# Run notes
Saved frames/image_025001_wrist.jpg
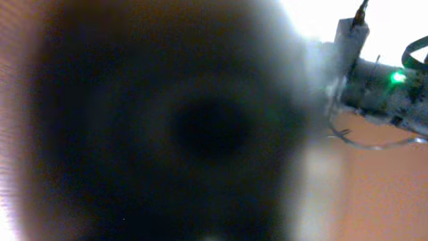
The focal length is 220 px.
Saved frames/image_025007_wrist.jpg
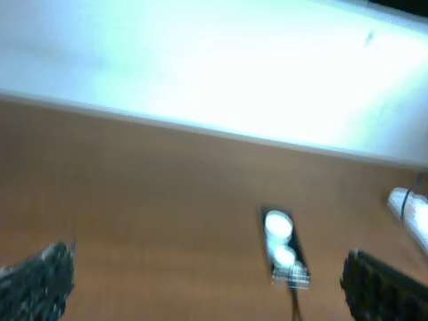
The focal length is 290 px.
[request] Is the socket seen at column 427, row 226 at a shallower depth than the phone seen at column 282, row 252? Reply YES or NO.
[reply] NO
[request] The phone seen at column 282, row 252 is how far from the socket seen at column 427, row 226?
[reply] ~38.6 cm
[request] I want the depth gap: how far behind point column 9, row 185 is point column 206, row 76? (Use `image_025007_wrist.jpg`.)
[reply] ~24.7 cm
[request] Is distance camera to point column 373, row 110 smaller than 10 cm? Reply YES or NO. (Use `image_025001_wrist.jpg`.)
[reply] NO
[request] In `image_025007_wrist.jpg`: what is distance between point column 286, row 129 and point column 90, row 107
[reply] ~55.2 cm
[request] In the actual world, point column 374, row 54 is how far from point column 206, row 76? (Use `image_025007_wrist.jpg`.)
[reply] ~44.0 cm
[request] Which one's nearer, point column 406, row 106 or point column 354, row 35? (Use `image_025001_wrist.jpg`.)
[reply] point column 406, row 106
